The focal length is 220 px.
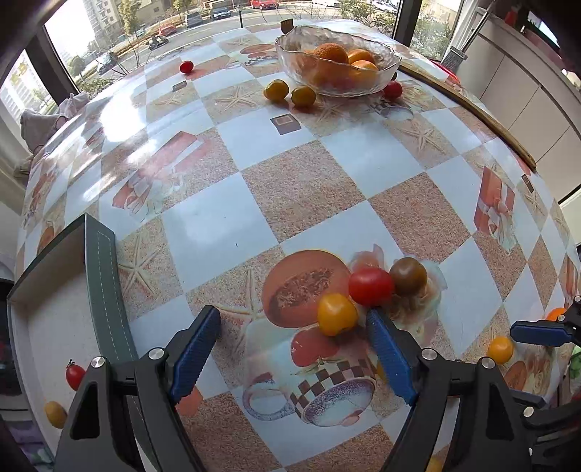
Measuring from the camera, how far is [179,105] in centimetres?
18.8

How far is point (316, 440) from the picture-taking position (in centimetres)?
9.5

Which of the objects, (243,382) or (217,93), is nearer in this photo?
(243,382)

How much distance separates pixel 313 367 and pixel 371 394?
0.131ft

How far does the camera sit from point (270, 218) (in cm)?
14.0

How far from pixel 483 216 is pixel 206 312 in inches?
8.68

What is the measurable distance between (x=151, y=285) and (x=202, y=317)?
5.8cm

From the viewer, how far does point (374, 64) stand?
0.176 metres

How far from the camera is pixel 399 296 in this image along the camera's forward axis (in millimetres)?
122

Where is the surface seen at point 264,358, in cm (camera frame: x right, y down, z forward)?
(-1.5, 6.1, 11.3)

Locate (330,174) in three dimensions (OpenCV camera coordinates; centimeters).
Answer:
(2.7, -5.2, 15.1)

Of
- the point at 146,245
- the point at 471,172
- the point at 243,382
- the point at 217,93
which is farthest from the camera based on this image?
the point at 217,93

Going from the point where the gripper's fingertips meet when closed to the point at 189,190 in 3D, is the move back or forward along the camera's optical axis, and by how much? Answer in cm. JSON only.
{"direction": "forward", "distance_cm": 1.9}

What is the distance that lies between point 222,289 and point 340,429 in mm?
111

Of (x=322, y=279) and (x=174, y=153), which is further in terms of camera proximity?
(x=174, y=153)

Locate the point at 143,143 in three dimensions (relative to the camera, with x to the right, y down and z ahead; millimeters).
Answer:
(-150, -105, 171)

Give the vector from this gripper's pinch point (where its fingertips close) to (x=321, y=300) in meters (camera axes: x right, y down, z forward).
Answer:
(0.016, -0.005, -0.007)

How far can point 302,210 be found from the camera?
0.142 meters

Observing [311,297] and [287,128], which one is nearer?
[311,297]

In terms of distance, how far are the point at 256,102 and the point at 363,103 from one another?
0.106 m

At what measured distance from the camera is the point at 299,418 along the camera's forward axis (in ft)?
0.331

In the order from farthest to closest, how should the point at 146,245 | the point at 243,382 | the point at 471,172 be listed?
the point at 471,172
the point at 146,245
the point at 243,382

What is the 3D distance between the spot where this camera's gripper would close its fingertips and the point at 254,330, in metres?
0.027

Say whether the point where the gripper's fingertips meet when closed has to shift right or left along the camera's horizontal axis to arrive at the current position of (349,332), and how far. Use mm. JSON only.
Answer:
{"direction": "right", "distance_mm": 32}

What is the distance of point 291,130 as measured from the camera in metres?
0.167

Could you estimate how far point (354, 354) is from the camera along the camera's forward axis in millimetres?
113

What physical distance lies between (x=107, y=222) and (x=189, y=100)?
15.7 cm
